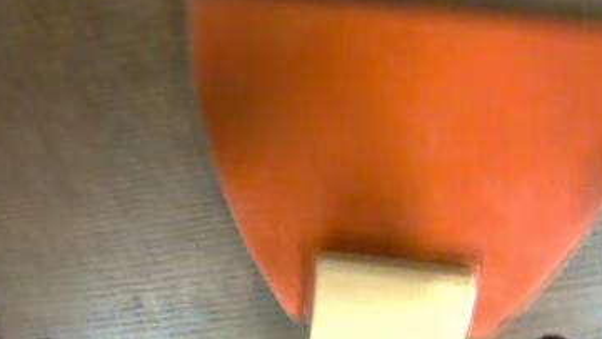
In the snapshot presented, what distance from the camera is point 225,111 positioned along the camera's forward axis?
125mm

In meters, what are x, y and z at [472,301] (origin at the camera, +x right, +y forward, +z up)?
(0.038, 0.118, -0.029)

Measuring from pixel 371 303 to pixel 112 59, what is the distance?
0.082 meters

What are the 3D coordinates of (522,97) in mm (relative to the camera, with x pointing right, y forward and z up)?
(47, 115, 15)

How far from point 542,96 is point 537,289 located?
47 mm

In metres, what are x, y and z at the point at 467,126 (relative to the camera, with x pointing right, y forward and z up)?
(0.036, 0.117, 0.009)

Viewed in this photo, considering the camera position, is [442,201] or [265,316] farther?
[265,316]

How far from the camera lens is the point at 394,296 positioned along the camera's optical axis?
119mm

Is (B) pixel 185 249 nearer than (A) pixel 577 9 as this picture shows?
No

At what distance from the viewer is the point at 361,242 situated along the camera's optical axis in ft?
0.417

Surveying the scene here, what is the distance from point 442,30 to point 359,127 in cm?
2.7

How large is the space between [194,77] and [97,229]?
0.160 feet

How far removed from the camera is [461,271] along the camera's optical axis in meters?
0.120

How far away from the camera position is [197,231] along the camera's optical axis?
5.40 inches

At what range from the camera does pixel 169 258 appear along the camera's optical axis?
140 millimetres

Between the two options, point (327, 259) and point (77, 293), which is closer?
point (327, 259)

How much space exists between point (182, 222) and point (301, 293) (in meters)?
0.035

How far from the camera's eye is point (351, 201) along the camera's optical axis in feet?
0.410

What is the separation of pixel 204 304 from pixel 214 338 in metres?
0.010

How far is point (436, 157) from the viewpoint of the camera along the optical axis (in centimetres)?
12.0

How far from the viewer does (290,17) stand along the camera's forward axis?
0.117 metres
